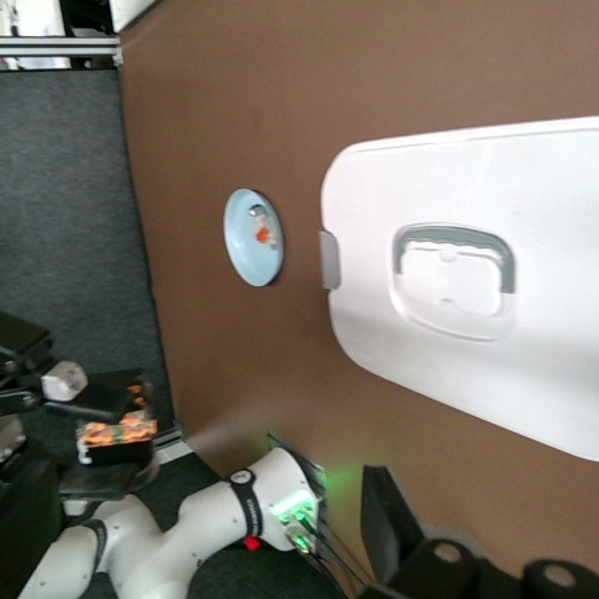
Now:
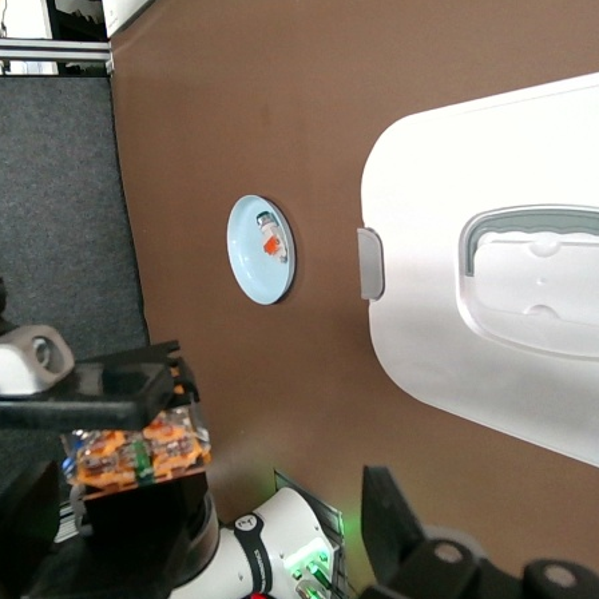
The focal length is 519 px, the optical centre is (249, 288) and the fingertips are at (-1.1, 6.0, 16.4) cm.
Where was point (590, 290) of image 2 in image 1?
[476, 289]
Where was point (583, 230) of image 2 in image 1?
[471, 244]
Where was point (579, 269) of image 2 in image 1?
[469, 273]
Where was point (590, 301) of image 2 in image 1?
[476, 297]
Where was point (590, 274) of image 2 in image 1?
[475, 277]
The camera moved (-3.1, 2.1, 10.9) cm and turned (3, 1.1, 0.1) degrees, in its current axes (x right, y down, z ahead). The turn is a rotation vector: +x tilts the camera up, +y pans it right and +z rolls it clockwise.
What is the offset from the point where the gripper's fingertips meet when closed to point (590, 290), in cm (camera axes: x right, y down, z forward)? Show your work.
Match in image 1: (476, 289)
Lens distortion: small
Without the rotation = (476, 289) rotated by (-3, -1.1, -0.1) degrees = (465, 316)
Disparity in x = 465 - 590 = -125 px
Pixels from centre = 465 - 249 = 216 px
Depth = (focal length * move right - pixels from centre * move ahead) / disparity = (519 * (-3.1) - 216 * 10.9) / (-125) = (-1608.9 - 2354.4) / (-125) = -3963.3 / (-125) = 31.7 cm
Right of the camera: about 21.1 cm
Down from the camera: about 0.1 cm
Offset = (right, down, depth) - fingertips = (21.1, 0.1, 31.7) - (-1.1, 6.0, 16.4) = (22.2, -5.9, 15.3) cm
Would the fingertips close on that exact spot? no
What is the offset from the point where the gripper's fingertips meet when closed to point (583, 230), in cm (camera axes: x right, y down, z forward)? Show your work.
Match in image 1: (471, 244)
Lens distortion: small
Without the rotation = (471, 244) rotated by (-3, -1.1, -0.1) degrees = (459, 271)
Disparity in x = 459 - 583 = -124 px
Pixels from centre = 459 - 249 = 210 px
Depth = (focal length * move right - pixels from centre * move ahead) / disparity = (519 * (-3.1) - 210 * 10.9) / (-124) = (-1608.9 - 2289) / (-124) = -3897.9 / (-124) = 31.4 cm
Right of the camera: about 20.4 cm
Down from the camera: about -3.6 cm
Offset = (right, down, depth) - fingertips = (20.4, -3.6, 31.4) - (-1.1, 6.0, 16.4) = (21.5, -9.6, 15.0) cm
Would the fingertips close on that exact spot? no
